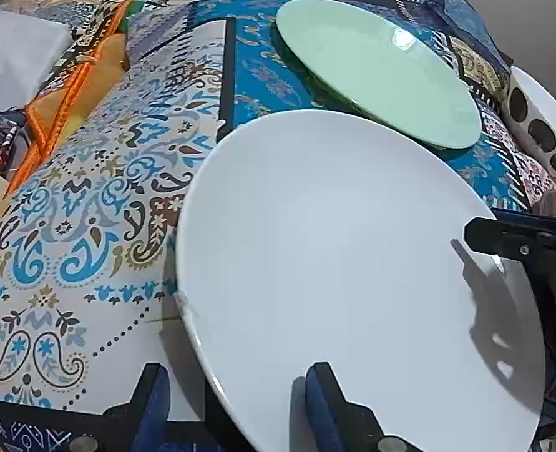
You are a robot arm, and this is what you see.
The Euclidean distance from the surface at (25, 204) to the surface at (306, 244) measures 13.9 cm.
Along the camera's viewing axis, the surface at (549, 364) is 17.2 cm out.
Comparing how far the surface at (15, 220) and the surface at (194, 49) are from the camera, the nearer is the surface at (15, 220).
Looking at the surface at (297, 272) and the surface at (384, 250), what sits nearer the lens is the surface at (297, 272).
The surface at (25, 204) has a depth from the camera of 16.2 cm.
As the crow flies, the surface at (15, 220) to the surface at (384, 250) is 17.8 cm.
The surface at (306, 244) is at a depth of 15.5 cm.
